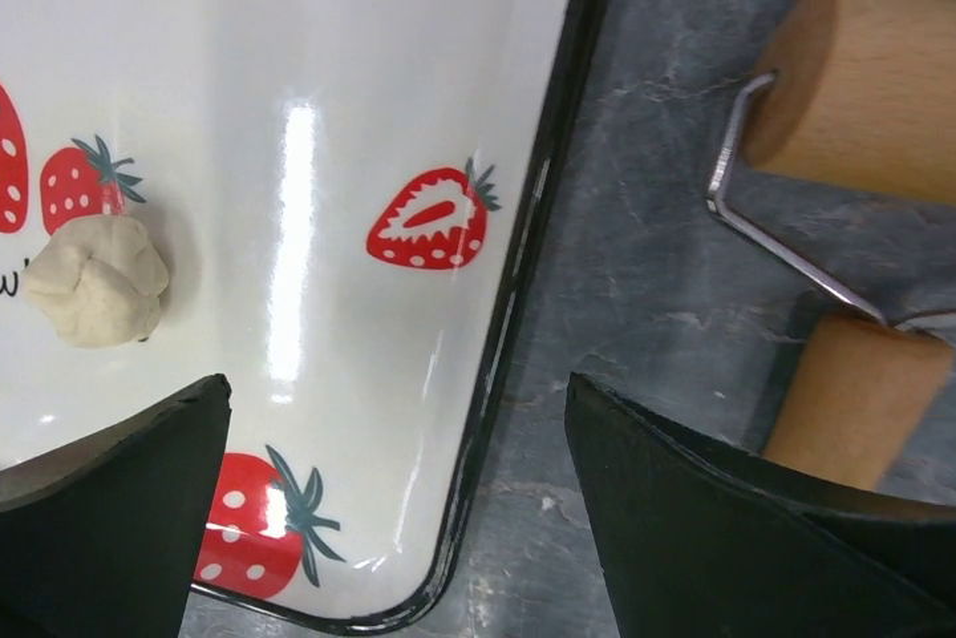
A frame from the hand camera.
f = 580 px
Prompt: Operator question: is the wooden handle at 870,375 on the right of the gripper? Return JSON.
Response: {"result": true}

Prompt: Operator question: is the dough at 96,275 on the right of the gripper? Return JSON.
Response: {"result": false}

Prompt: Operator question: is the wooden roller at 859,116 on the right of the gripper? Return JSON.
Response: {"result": true}

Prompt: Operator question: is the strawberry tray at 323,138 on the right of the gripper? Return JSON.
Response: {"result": false}

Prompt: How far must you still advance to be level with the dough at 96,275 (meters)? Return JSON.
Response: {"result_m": 0.036}

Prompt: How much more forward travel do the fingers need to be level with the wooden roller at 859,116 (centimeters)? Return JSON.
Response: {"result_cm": 2.5}

